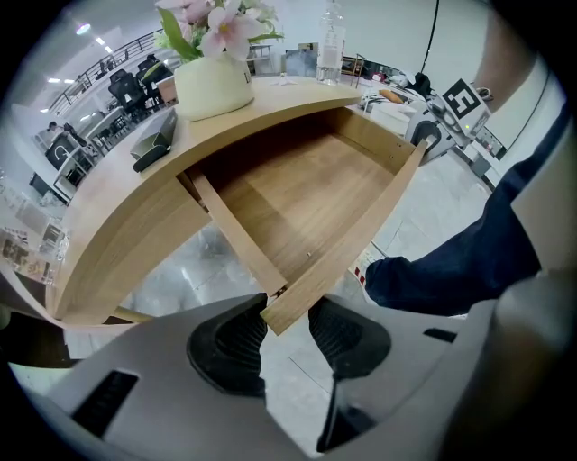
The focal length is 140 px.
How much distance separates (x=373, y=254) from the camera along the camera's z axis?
1.750 feet

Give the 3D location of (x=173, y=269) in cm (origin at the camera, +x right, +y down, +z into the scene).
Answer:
(-56.4, 20.5, 54.8)

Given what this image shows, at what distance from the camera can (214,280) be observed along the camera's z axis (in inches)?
20.29

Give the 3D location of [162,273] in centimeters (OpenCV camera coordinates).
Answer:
(-63.8, 23.0, 53.7)

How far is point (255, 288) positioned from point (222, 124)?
50.1 cm

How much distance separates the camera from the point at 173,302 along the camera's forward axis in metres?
0.48

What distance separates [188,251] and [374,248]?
2.885 feet

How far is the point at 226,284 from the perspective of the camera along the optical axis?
0.50 m

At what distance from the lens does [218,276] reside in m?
0.52

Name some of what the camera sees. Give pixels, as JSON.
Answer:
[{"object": "clear bottle", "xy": [331, 46]}]

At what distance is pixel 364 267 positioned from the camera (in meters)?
0.42

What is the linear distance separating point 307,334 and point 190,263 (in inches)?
23.27

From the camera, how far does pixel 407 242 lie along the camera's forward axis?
1.838 ft

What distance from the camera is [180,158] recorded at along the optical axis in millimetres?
106

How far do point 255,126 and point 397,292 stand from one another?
1.468ft

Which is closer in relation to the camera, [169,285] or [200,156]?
[200,156]
